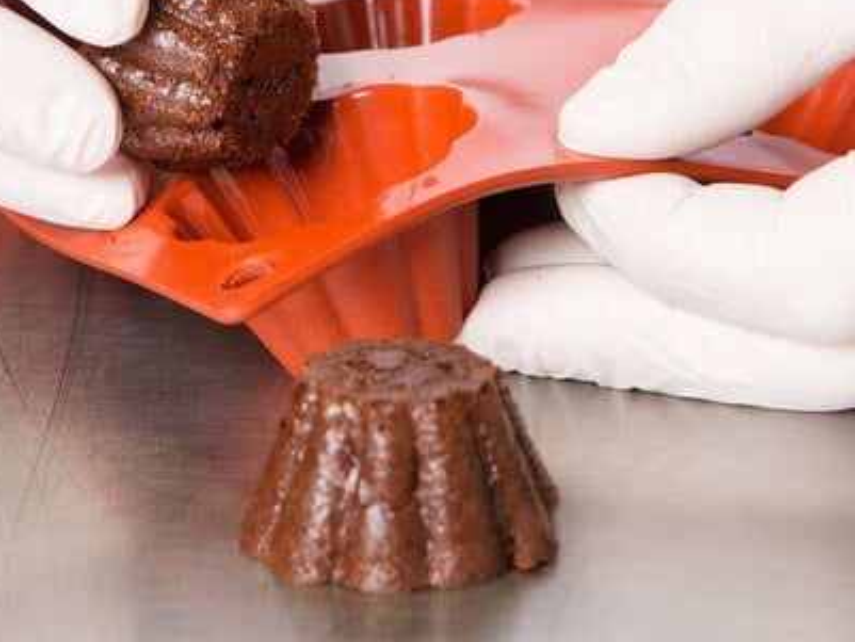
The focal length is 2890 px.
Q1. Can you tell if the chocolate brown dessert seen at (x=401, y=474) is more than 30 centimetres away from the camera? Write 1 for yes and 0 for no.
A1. 1

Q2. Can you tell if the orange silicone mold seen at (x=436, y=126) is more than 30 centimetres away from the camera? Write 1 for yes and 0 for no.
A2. 1

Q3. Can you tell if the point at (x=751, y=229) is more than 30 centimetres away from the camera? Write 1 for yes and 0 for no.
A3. 1

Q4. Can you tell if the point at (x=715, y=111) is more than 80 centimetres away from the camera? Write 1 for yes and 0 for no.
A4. 0

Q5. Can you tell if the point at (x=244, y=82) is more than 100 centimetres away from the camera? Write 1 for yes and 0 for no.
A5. 0

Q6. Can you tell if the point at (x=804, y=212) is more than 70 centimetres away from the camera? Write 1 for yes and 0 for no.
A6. 0

